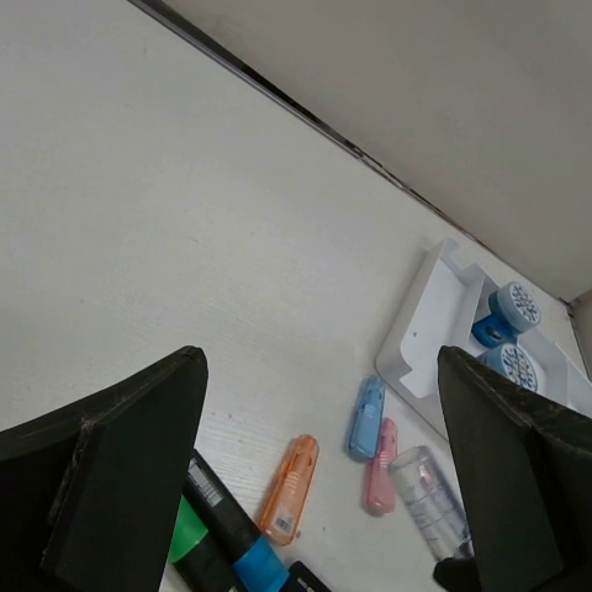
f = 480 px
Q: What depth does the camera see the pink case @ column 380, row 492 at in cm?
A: 39.7 centimeters.
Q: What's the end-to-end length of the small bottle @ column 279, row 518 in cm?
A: 8.1 centimeters.
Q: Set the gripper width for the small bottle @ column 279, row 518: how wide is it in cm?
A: 2.4 centimeters.
